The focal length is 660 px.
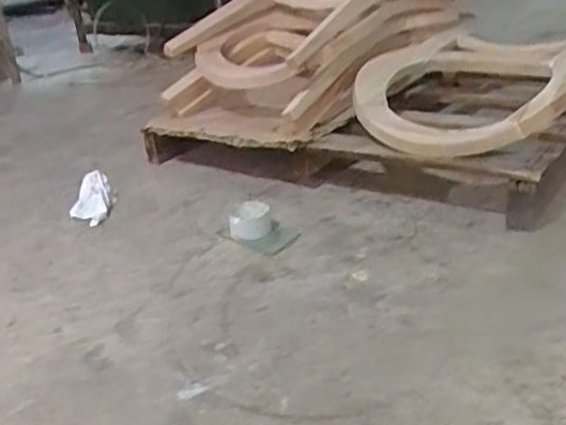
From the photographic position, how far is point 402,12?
201.8 centimetres

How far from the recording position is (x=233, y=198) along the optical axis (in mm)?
1619

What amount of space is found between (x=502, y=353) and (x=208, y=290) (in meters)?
0.515

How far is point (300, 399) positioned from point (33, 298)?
1.904 feet

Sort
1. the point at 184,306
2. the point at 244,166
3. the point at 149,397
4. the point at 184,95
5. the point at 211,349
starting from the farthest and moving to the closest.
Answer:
the point at 184,95, the point at 244,166, the point at 184,306, the point at 211,349, the point at 149,397

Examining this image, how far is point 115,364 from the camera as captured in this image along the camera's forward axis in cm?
100.3

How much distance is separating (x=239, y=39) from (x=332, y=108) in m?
0.575

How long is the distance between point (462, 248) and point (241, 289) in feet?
1.419

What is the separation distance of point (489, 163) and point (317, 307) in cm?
55.3

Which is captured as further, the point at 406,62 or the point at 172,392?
the point at 406,62

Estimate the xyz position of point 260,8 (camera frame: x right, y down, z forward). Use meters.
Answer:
(-0.075, -0.677, 2.200)

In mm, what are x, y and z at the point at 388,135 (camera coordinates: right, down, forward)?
(219, -159, 1371)

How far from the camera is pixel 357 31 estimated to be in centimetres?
181.0

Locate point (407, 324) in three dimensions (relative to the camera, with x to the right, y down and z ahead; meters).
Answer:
(0.197, 0.179, 1.050)

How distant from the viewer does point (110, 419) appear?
2.866 ft

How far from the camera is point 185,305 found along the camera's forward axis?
45.32 inches

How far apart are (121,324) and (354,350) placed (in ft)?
1.309

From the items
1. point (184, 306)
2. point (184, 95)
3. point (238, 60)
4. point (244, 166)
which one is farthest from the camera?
point (238, 60)

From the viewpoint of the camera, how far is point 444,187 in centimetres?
159.1

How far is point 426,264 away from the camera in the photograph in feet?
3.996

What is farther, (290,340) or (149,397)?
(290,340)

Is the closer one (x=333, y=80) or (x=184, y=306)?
(x=184, y=306)

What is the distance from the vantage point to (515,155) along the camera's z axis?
140.3cm
